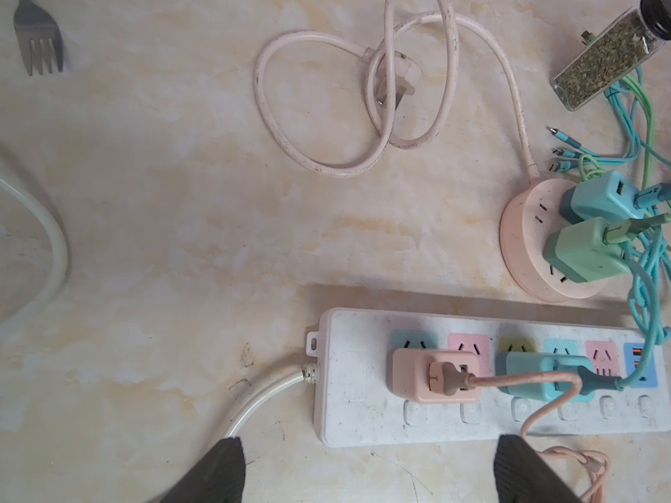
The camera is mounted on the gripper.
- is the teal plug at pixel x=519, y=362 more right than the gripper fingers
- Yes
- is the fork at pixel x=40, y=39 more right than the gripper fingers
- No
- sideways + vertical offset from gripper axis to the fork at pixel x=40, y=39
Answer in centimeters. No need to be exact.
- Go 21 cm to the left and 11 cm up.
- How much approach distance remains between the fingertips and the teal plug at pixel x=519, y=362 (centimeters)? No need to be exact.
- Still 11 cm.
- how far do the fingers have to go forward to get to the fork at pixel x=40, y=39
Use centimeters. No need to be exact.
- 20 cm more.
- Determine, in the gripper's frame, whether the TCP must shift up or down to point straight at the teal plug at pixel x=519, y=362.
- Move down.
